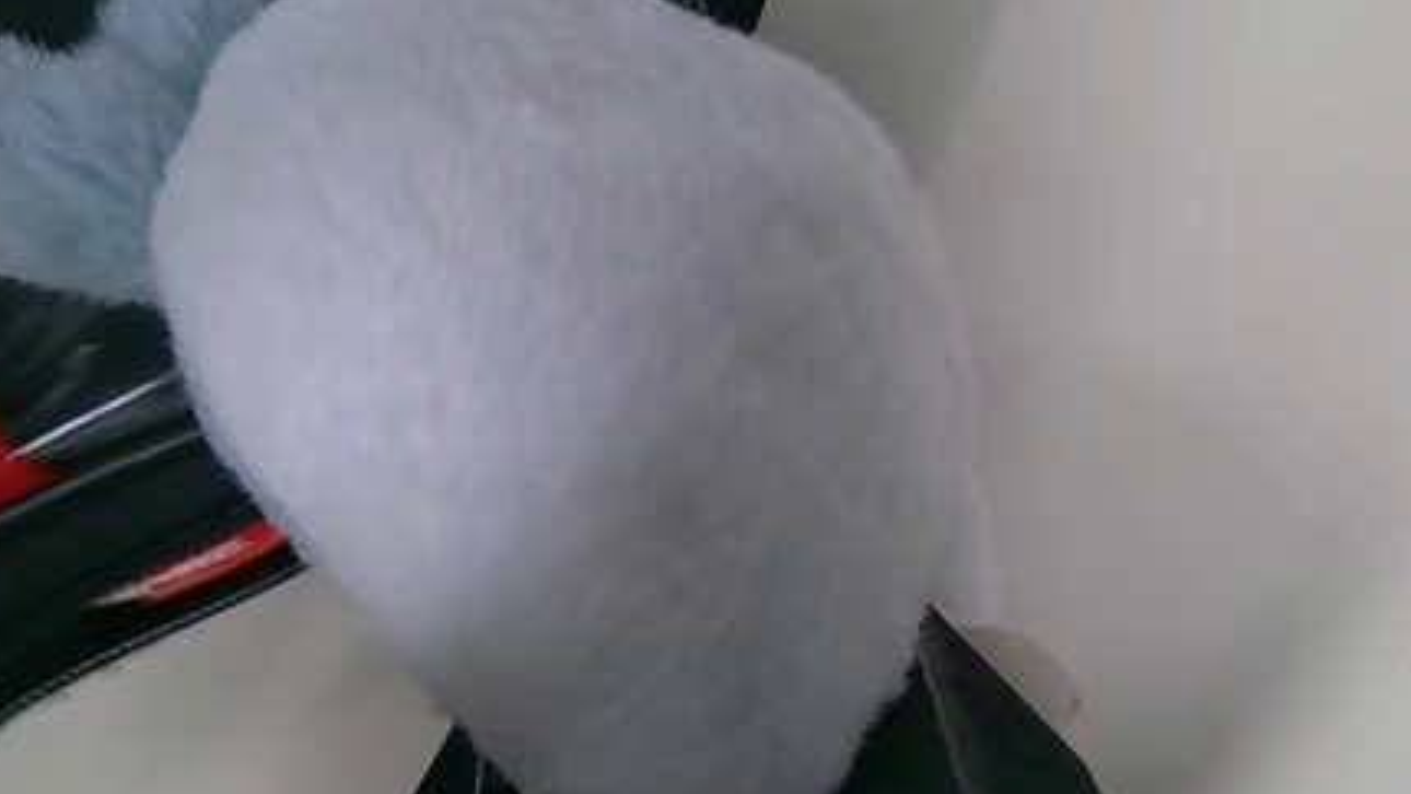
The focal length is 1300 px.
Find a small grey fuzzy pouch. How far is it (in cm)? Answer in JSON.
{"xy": [569, 388], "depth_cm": 5.9}
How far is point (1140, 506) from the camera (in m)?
0.150
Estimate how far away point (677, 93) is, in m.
0.065
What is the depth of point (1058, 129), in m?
0.163
